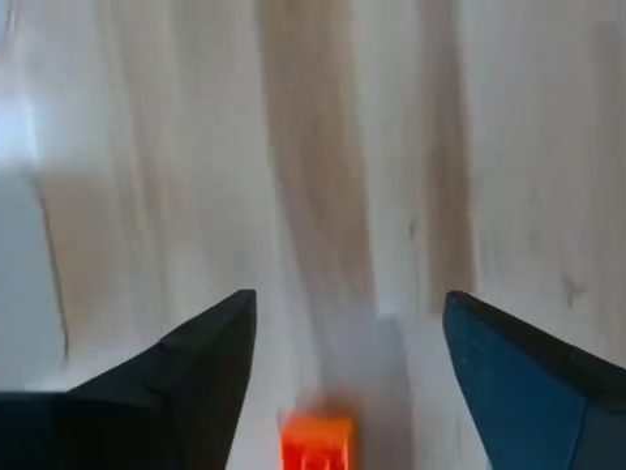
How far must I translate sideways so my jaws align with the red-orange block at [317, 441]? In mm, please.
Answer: left 11 mm
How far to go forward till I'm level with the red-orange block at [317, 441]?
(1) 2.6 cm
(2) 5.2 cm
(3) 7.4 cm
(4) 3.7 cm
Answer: (2)
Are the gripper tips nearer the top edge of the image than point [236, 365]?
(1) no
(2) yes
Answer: (2)
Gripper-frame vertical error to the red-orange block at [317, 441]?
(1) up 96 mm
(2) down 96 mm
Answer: (2)
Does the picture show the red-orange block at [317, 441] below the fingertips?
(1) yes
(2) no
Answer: (1)
